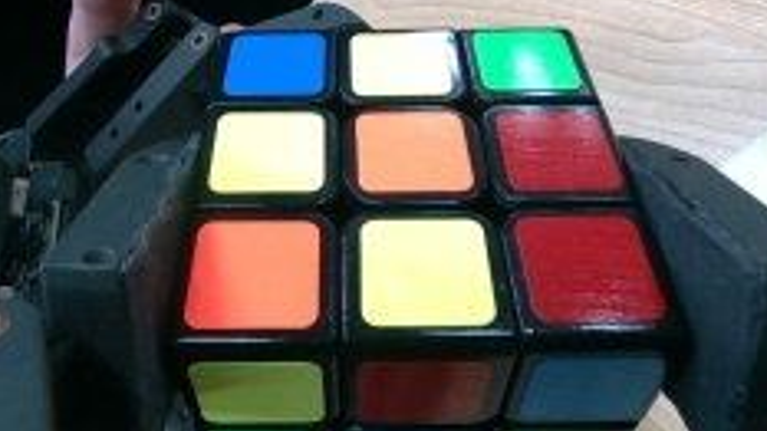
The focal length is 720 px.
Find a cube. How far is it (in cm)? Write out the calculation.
Location: (409, 258)
Opposite edges: (182, 276), (663, 276)
Apparent size = 663 - 182 = 481 px
Physical size ≈ 5.5 cm
Depth = focal length · physical size / apparent size = 720 · 5.5 / 481 = 8.2 cm
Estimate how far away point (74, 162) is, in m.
0.187
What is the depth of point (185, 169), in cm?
9.2
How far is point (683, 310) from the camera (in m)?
0.079
